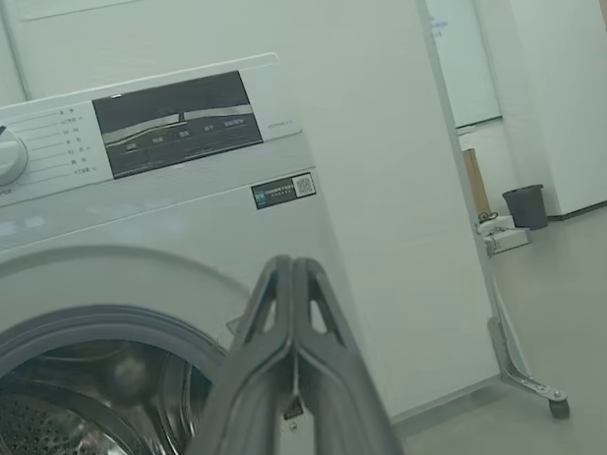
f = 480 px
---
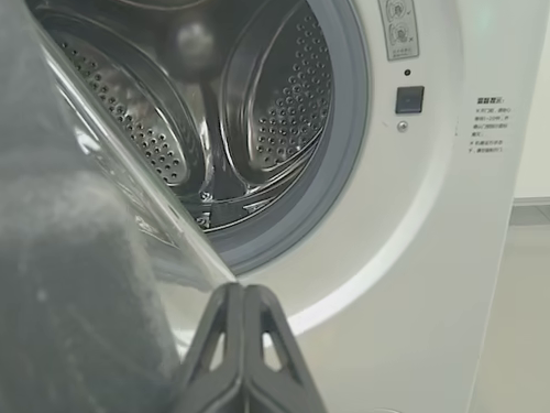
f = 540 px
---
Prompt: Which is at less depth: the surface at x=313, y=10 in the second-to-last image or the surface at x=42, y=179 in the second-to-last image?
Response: The surface at x=42, y=179 in the second-to-last image.

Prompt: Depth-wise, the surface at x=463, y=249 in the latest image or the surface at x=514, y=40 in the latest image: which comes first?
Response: The surface at x=514, y=40 in the latest image.

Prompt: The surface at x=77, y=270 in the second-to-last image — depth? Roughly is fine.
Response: 18 inches.

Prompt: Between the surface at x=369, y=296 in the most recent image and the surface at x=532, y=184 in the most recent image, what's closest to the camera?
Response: The surface at x=369, y=296 in the most recent image.

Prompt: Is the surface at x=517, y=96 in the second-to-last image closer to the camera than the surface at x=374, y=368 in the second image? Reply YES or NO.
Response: NO.

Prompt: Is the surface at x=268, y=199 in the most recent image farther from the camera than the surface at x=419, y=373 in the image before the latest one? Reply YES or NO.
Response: NO.

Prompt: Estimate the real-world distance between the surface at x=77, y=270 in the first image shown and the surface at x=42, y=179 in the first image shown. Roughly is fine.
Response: 4 inches.

